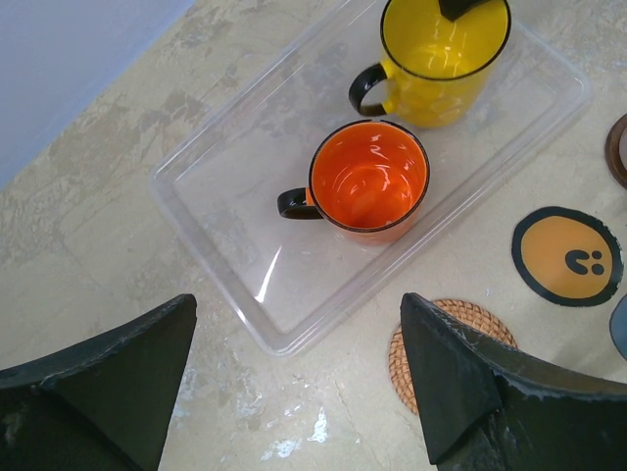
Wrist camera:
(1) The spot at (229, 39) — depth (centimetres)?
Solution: 43.6 cm
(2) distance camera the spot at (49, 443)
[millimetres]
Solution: 66 mm
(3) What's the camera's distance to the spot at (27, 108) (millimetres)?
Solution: 427 mm
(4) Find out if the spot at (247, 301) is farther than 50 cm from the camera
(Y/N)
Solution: N
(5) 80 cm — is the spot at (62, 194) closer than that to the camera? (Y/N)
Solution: Y
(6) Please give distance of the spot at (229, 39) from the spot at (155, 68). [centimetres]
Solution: 9.7 cm
